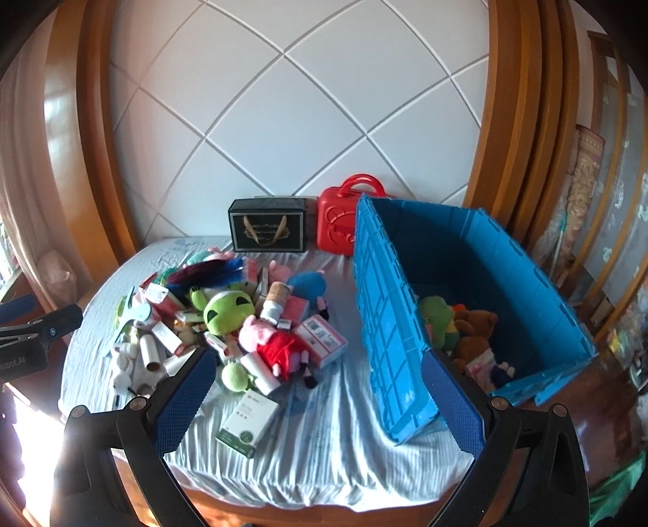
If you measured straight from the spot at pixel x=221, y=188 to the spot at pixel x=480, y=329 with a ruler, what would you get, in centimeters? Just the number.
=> 100.6
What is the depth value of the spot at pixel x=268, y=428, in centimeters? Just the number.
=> 43.6
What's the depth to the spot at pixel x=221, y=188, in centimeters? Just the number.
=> 89.7
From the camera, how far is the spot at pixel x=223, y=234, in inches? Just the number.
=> 40.8
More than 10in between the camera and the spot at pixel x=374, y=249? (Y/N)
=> Y
